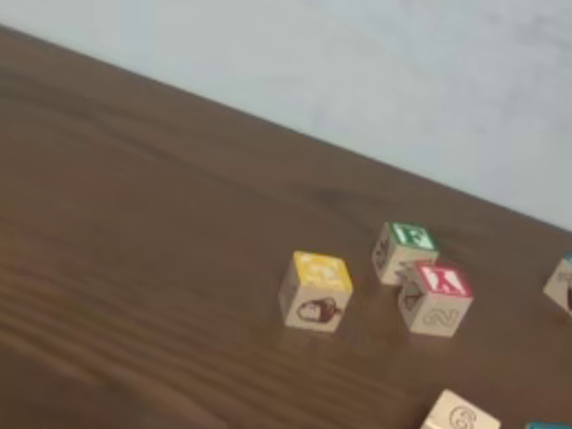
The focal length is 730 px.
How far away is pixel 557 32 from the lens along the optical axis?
546 millimetres

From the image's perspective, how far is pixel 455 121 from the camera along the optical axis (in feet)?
1.946

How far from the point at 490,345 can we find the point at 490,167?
21.5 centimetres

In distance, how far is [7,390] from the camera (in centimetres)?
30.1

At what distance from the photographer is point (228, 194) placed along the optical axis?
496mm

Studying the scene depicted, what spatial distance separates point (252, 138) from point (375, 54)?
11.8 centimetres

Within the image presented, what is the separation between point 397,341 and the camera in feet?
1.343

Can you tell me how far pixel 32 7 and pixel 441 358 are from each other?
44.7 centimetres

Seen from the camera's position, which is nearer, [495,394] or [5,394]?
[5,394]

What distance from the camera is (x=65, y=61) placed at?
0.605m

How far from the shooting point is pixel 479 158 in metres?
0.603

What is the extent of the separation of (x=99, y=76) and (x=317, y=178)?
0.200m

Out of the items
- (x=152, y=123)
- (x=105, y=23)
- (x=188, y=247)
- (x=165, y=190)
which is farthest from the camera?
(x=105, y=23)

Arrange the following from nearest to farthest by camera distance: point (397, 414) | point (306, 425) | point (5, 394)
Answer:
1. point (5, 394)
2. point (306, 425)
3. point (397, 414)

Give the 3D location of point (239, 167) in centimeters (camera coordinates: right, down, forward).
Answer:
(-3.4, -3.4, 53.4)

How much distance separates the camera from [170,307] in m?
0.377

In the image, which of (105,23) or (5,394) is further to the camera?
(105,23)

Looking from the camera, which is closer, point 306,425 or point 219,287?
point 306,425

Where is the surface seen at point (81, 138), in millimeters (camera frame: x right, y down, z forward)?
(-140, -51, 503)

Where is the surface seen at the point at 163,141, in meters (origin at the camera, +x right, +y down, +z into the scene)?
(-0.089, -0.053, 0.536)

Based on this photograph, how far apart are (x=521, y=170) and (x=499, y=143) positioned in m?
0.031

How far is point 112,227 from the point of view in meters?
0.423

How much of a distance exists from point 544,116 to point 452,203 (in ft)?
0.326
